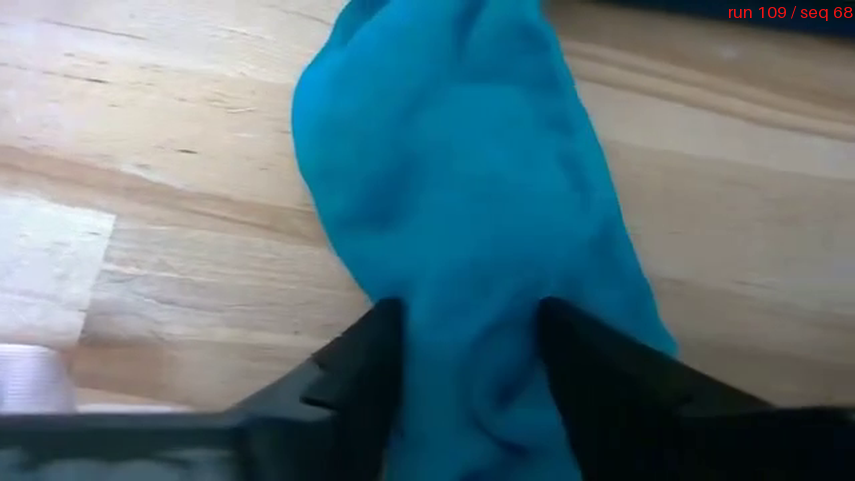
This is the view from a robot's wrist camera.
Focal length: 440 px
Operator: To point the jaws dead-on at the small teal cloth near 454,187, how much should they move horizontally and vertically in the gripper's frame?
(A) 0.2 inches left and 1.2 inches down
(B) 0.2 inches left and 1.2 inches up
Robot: (B) 0.2 inches left and 1.2 inches up
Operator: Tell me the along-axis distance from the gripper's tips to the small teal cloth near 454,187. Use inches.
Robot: 0.4 inches
